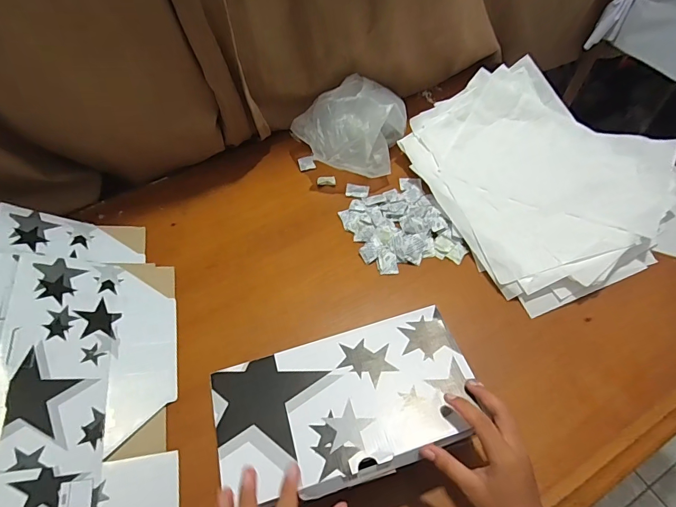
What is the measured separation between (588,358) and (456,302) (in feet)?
0.62

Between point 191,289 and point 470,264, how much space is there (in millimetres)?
438

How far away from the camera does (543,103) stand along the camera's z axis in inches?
29.13

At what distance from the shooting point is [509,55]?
886 mm

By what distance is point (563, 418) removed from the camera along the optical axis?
0.51 m

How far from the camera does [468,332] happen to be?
598mm

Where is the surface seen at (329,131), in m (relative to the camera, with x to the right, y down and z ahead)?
(-0.015, -0.206, 0.689)

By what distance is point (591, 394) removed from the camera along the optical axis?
1.732 feet

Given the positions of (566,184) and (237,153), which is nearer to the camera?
(566,184)

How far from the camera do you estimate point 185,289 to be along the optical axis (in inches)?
25.06

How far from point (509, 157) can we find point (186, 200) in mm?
592

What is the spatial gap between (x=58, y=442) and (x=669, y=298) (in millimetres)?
823

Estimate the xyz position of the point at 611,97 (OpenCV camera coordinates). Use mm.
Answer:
(953, -542, 1420)

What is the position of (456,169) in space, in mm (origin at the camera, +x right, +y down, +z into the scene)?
(208, -147, 717)

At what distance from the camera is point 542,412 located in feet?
1.72

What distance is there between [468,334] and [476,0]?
1.958 ft

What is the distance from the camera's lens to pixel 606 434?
1.628 feet

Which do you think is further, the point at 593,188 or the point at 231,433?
the point at 593,188

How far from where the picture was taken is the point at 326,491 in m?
0.39

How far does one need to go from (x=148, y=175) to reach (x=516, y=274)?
0.65 meters

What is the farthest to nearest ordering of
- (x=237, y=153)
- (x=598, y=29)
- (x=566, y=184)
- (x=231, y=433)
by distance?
(x=598, y=29)
(x=237, y=153)
(x=566, y=184)
(x=231, y=433)

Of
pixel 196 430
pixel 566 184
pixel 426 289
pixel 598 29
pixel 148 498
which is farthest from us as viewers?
pixel 598 29

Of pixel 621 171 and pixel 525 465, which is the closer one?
pixel 525 465
